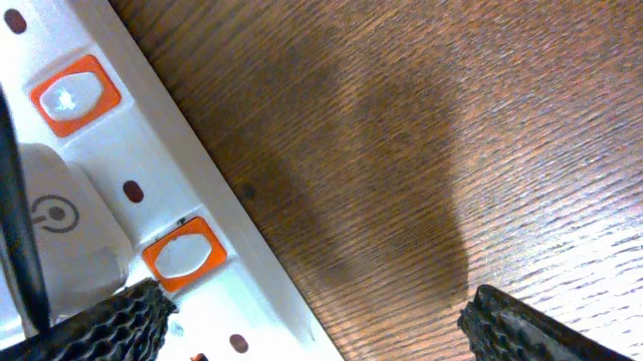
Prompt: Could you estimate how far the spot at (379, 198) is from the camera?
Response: 4.1 in.

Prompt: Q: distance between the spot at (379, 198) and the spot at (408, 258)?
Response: 0.9 in.

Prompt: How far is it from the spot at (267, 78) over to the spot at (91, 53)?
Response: 2.0 in.

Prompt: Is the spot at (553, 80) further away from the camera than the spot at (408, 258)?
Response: No.

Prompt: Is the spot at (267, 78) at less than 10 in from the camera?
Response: Yes.

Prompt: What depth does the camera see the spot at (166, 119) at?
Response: 4.0 in.

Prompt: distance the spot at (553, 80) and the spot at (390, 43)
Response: 1.7 in.

